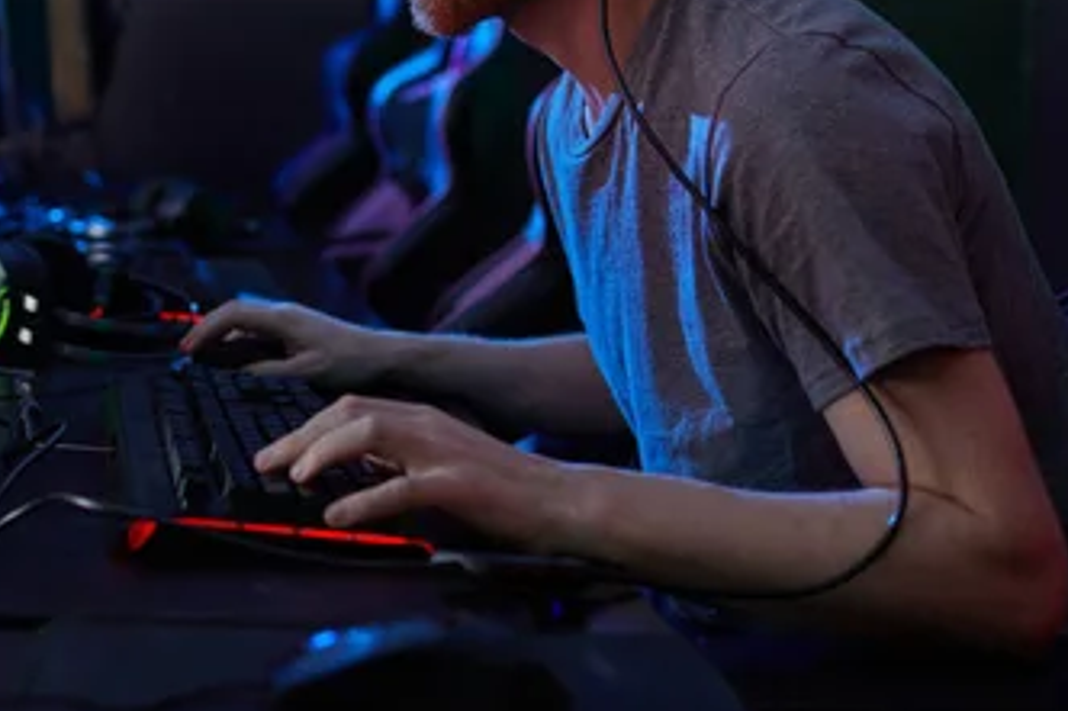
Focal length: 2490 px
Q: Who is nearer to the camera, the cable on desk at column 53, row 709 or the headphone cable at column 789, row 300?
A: cable on desk
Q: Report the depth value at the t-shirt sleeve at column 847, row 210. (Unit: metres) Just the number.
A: 1.403
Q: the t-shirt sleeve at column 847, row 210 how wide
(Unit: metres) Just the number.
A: 0.191
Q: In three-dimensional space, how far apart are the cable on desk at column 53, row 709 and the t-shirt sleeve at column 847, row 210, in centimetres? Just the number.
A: 58.6
